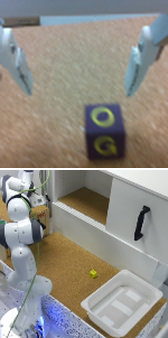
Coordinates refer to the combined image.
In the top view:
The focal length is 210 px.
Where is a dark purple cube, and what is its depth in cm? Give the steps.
Location: (103, 131)
Endpoints: (87, 132), (124, 132)
Size in pixels = 124 - 87 = 37 px
Actual size ≈ 3.1 cm
Depth = focal length × actual size / size in pixels = 210 × 3.1 / 37 = 17.6 cm
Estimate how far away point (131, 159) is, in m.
0.190
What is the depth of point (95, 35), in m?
0.423
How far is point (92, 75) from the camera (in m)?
0.304
